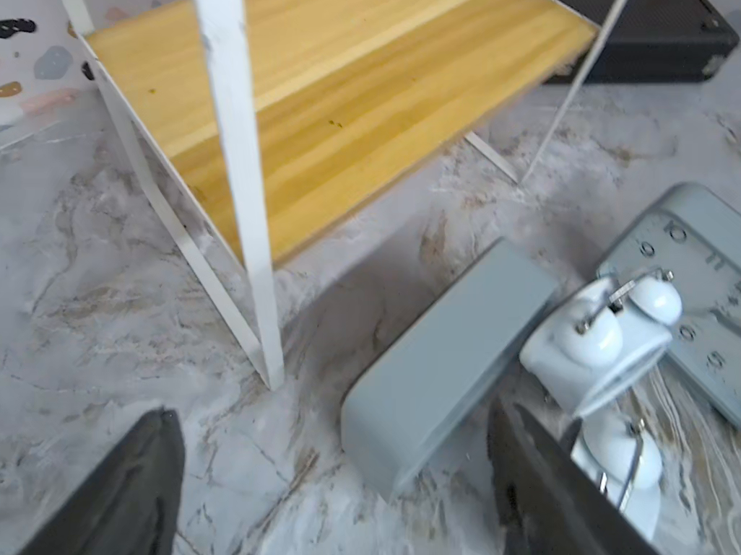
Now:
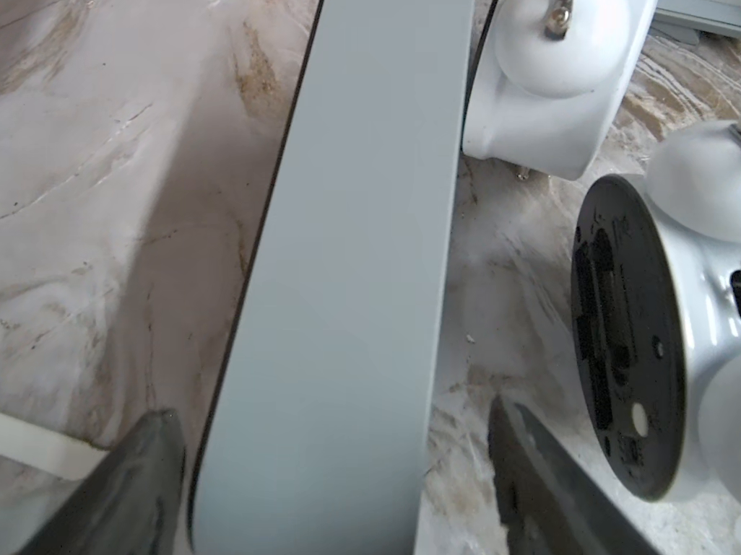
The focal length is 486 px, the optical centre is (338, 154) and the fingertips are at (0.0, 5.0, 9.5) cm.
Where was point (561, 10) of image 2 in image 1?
[586, 322]
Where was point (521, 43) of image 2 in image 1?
[565, 326]
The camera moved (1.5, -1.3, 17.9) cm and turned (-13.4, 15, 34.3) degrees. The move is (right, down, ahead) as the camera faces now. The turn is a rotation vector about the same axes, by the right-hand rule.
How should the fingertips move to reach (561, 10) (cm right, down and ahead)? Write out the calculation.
Match in image 1: (586, 322)
Lens distortion: small, but non-square pixels can throw off triangulation
Estimated depth ~ 12.9 cm
Right of the camera ~ 5.9 cm
Down from the camera ~ -3.6 cm
From the fingertips = (right, down, depth) - fingertips = (5.9, -3.6, 12.9) - (0.0, 5.0, 9.5) = (5.9, -8.6, 3.4) cm
Would closing now pinch that exact spot? no
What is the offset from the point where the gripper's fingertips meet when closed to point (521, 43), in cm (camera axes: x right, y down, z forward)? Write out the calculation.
Match in image 1: (565, 326)
Lens distortion: small, but non-square pixels can throw off triangulation
Estimated depth ~ 13.9 cm
Right of the camera ~ 5.3 cm
Down from the camera ~ -3.0 cm
From the fingertips = (right, down, depth) - fingertips = (5.3, -3.0, 13.9) - (0.0, 5.0, 9.5) = (5.3, -8.0, 4.4) cm
Would closing now pinch that exact spot? no
